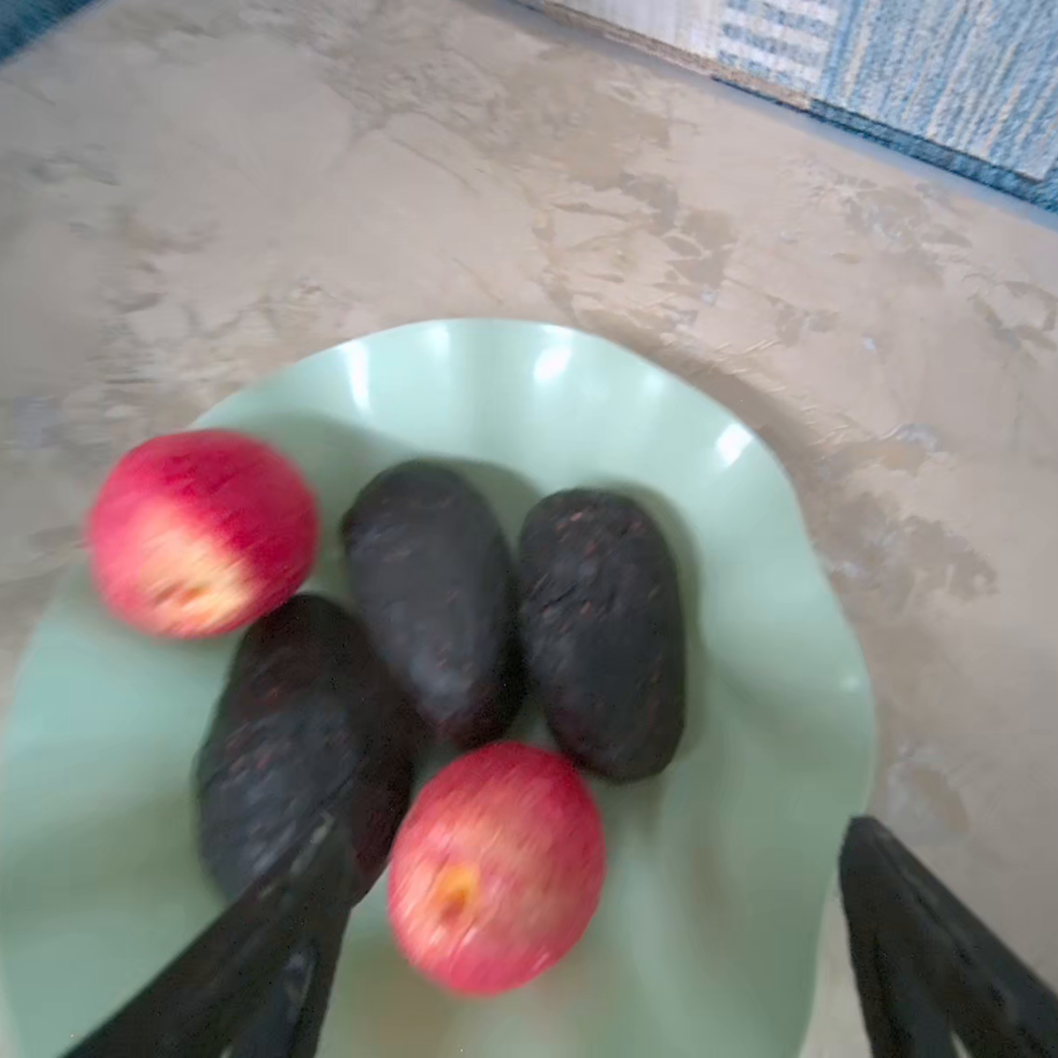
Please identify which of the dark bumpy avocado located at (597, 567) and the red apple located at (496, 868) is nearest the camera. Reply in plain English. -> Looks like the red apple.
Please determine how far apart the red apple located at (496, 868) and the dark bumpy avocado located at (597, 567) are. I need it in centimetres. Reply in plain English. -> I get 7.9cm.
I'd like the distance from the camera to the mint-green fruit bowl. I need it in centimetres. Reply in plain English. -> About 21.3cm.
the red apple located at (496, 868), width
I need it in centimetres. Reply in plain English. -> Just about 5.5cm.
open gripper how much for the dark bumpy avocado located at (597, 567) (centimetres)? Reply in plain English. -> It's about 5.0cm across.
